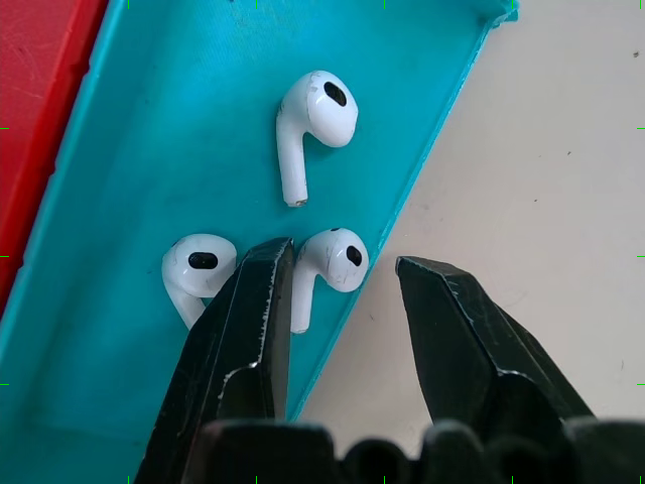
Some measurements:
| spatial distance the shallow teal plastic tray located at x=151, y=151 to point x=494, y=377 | 0.08 m |
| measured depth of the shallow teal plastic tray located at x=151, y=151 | 0.09 m |
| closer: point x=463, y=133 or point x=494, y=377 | point x=494, y=377 |
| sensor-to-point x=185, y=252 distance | 0.09 m |
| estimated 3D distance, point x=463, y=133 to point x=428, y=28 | 0.03 m |
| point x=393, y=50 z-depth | 0.10 m |
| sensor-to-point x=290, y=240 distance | 0.10 m |
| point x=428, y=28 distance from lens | 0.10 m |
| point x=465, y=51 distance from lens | 0.10 m |
